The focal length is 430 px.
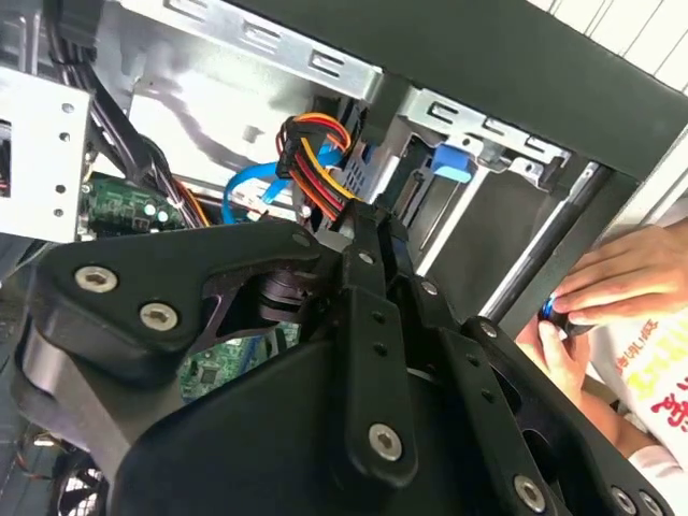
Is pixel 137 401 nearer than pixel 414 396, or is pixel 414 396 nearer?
pixel 137 401

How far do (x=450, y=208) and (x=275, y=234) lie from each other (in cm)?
11.6

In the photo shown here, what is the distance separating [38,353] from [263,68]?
26.6cm

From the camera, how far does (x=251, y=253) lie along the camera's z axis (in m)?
0.096

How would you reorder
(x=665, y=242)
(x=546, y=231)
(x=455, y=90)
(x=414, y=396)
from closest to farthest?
(x=414, y=396) → (x=455, y=90) → (x=546, y=231) → (x=665, y=242)

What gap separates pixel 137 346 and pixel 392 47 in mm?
119

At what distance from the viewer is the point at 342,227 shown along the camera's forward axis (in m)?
0.148

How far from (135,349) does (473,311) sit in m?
0.206

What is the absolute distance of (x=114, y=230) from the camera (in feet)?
1.018

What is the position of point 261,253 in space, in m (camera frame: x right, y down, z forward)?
(-0.018, -0.001, 0.098)

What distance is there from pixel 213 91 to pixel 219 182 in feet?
0.223

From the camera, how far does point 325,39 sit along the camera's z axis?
5.18 inches

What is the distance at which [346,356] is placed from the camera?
7.7cm

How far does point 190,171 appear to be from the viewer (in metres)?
0.320

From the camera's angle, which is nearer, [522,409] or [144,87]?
[522,409]

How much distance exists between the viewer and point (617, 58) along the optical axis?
0.153 m

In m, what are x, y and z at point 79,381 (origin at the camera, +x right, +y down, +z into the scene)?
(-0.040, 0.019, 0.064)

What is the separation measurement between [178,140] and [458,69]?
22.6 cm

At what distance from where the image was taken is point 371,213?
0.502 ft

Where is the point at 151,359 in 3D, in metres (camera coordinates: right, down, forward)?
(-0.029, 0.016, 0.064)

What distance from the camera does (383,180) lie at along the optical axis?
0.628ft

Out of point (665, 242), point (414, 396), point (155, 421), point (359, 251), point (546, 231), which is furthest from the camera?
point (665, 242)

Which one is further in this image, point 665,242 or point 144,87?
point 665,242
